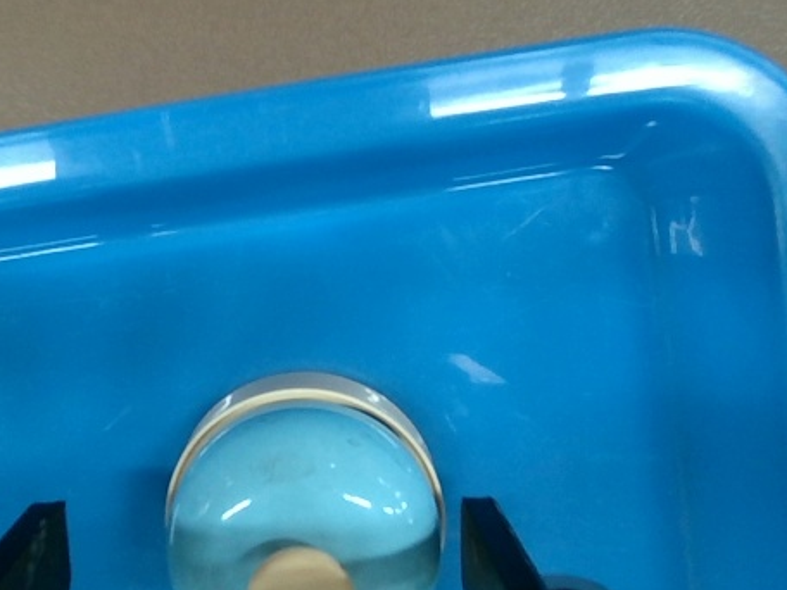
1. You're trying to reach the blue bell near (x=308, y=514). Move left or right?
right
